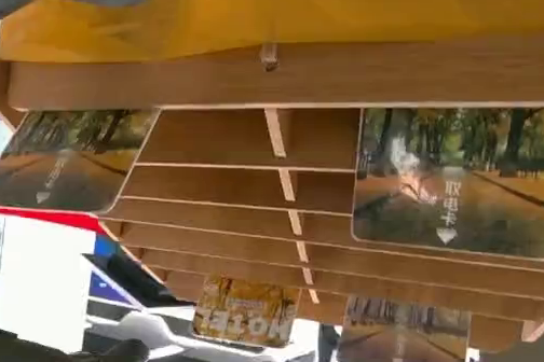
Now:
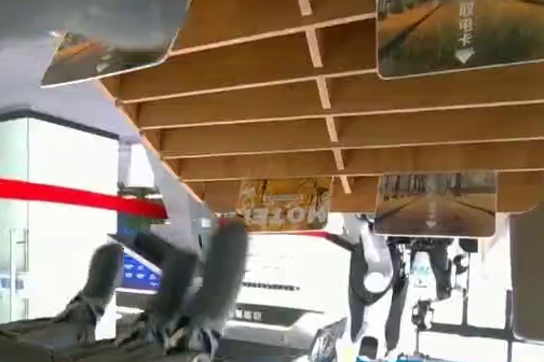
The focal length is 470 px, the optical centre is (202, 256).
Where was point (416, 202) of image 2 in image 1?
[384, 332]
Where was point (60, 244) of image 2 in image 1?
[36, 250]
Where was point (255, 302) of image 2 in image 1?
hidden
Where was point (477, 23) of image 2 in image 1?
[462, 205]
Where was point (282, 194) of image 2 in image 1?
[245, 299]
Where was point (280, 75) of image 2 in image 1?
[249, 200]
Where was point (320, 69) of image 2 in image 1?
[292, 203]
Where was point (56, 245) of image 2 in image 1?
[31, 250]
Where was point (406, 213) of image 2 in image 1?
[372, 345]
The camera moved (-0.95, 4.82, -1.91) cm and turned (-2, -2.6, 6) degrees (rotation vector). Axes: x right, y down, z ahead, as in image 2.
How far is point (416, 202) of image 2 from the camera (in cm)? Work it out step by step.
Same point in image 1: (384, 332)
Lens distortion: small
With the camera's turn undone = (384, 332) rotated by (2, 2.6, -6) degrees = (414, 296)
Parallax in y = 296 - 202 = 94 px
Pixels from centre = 296 - 256 = 40 px
Depth = (focal length × move down - pixels from centre × move ahead) / parallax = (470 × 4.82 - 40 × (-1.91)) / 94 = (2265.4 - (-76.4)) / 94 = 2341.8 / 94 = 24.9 cm
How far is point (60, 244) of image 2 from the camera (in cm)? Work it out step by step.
Same point in image 1: (36, 250)
Lens distortion: small
With the camera's turn undone = (36, 250) rotated by (2, 2.6, -6) degrees = (59, 250)
Parallax in y = 250 - 244 = 6 px, too small to triangulate
Estimated depth ≈ 361.3 cm
